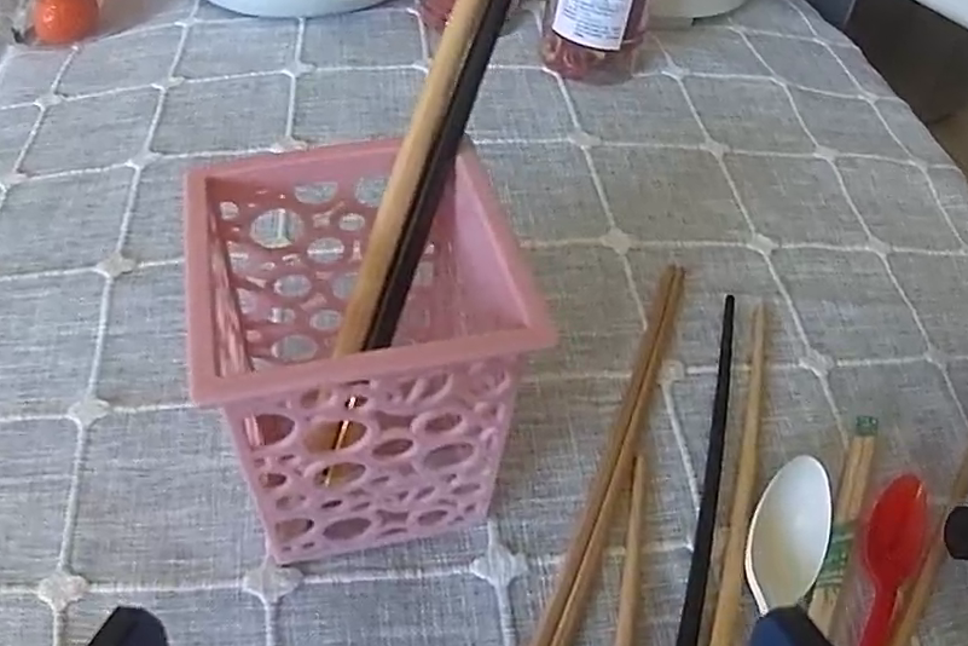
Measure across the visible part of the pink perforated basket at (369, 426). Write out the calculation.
Real span ≈ 7.6 cm
Opposite edges: (190, 379), (544, 305)
Span in the image = √((544 - 190)² + (379 - 305)²) = 362 px
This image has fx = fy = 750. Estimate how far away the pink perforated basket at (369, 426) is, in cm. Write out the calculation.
Depth = focal length × real span / span in the image = 750 × 7.6 / 362 = 15.7 cm
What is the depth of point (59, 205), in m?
0.303
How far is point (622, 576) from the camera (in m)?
0.227
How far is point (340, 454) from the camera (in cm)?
17.5
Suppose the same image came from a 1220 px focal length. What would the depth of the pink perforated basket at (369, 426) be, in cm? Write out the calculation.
Depth = focal length × real span / span in the image = 1220 × 7.6 / 362 = 25.6 cm
